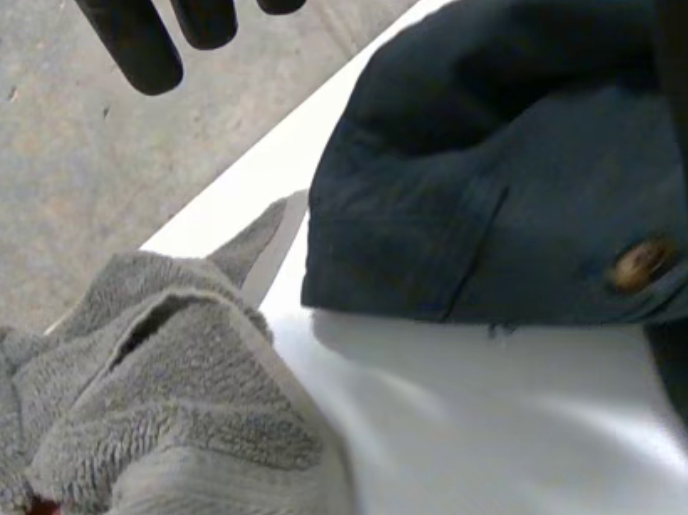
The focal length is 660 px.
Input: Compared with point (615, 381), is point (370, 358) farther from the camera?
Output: yes
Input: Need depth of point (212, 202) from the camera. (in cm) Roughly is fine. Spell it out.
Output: fifty-five centimetres
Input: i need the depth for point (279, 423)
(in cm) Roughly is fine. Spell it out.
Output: twenty-five centimetres
